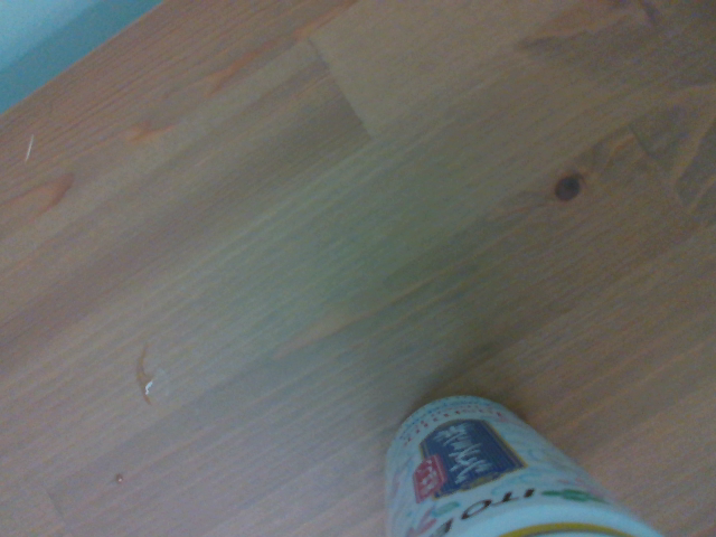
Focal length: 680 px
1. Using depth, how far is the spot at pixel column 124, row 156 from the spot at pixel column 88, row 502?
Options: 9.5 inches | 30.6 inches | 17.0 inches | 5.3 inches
5.3 inches
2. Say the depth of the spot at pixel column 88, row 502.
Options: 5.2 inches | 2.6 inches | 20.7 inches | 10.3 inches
10.3 inches
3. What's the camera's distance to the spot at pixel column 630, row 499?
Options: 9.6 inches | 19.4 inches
9.6 inches
